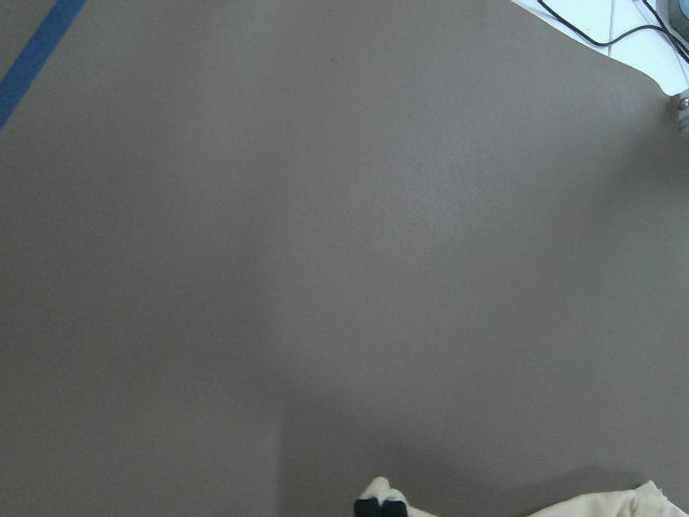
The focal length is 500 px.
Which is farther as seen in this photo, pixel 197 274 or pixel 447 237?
pixel 447 237

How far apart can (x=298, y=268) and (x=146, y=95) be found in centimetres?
10.5

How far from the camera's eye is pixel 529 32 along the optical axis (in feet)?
1.112

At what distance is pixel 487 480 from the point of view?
0.235 meters

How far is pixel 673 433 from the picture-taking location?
0.940 feet

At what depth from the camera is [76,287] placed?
0.196m

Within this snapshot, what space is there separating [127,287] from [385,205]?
0.423 ft

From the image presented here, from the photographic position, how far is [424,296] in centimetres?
25.2

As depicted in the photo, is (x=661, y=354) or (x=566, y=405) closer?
(x=566, y=405)

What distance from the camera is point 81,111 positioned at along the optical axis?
0.215m

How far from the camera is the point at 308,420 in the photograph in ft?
0.701

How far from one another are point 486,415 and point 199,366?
0.454ft

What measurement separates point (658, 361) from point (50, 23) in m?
0.367

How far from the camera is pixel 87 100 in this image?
0.713 ft

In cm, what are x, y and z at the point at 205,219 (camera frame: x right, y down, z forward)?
(-6.2, -1.9, 22.2)

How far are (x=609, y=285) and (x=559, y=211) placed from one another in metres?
0.054

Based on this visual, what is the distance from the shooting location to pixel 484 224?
27.9cm

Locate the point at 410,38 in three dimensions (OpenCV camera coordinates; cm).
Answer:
(3.9, -13.3, 29.8)

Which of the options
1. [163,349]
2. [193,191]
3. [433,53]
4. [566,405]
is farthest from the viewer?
[433,53]

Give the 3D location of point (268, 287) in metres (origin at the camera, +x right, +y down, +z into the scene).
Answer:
(-0.034, 0.011, 0.224)

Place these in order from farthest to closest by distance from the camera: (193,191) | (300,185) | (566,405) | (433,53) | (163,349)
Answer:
(433,53), (566,405), (300,185), (193,191), (163,349)

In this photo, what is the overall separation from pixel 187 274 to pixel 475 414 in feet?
0.493

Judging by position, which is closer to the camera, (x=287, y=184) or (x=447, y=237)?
(x=287, y=184)
